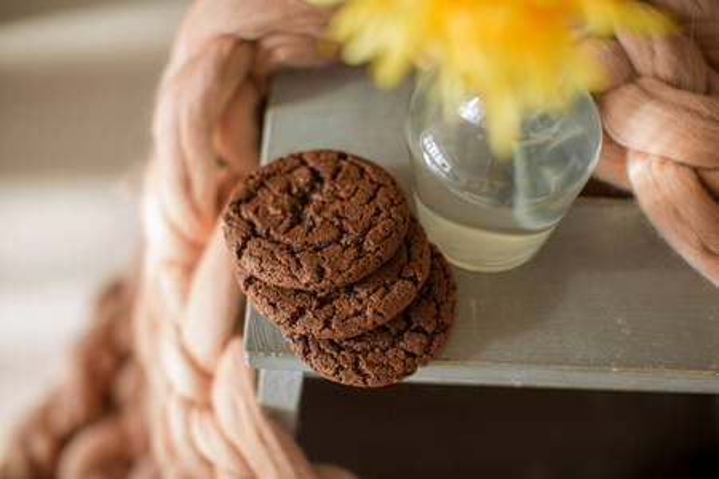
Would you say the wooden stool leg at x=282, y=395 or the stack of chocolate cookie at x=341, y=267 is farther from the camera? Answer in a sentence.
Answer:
As for the wooden stool leg at x=282, y=395 and the stack of chocolate cookie at x=341, y=267, the farther away is the wooden stool leg.
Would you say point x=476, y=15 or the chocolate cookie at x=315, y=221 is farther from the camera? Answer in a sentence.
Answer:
As for point x=476, y=15 and the chocolate cookie at x=315, y=221, the farther away is the chocolate cookie at x=315, y=221.
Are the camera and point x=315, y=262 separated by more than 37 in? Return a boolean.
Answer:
false
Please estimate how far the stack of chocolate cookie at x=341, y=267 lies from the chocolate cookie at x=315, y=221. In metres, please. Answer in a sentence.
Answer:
The distance separating the stack of chocolate cookie at x=341, y=267 and the chocolate cookie at x=315, y=221 is roughly 0.025 m.
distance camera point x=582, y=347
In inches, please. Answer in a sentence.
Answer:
Seen from the camera, point x=582, y=347 lies at a depth of 16.2 in.
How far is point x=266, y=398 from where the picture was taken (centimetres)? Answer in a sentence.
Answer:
From the viewpoint of this photo, point x=266, y=398 is 45.6 cm away.
